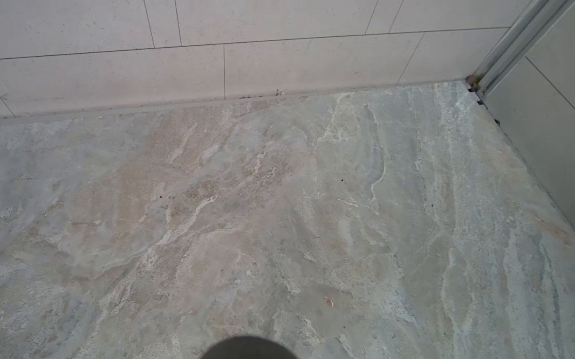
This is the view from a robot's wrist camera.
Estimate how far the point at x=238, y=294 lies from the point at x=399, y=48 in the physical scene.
0.437 m
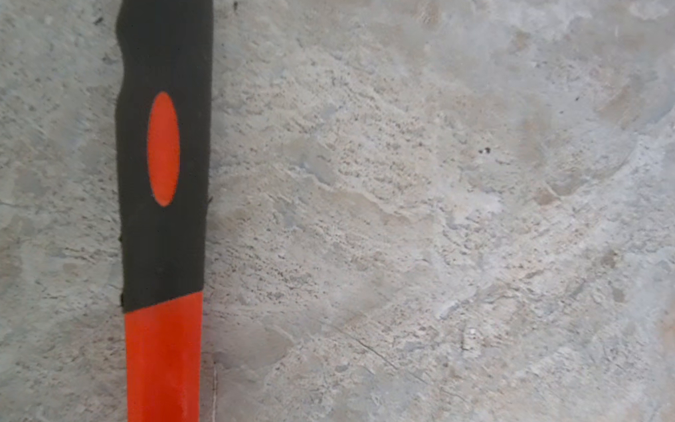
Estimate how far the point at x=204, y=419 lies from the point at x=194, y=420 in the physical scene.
0.007 m
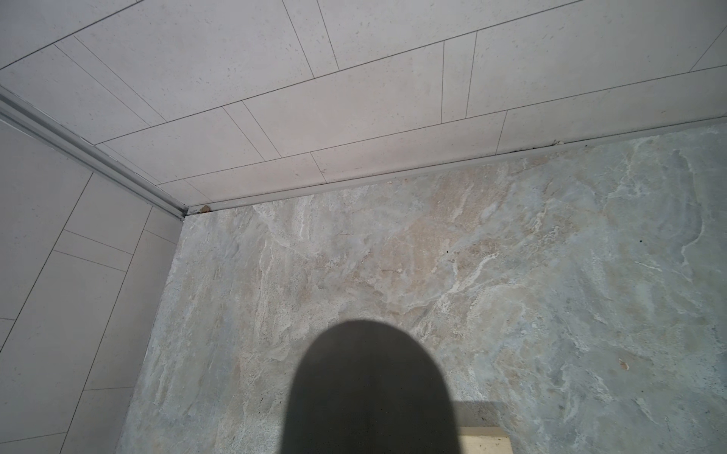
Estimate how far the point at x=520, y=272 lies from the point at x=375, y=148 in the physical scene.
0.304 m
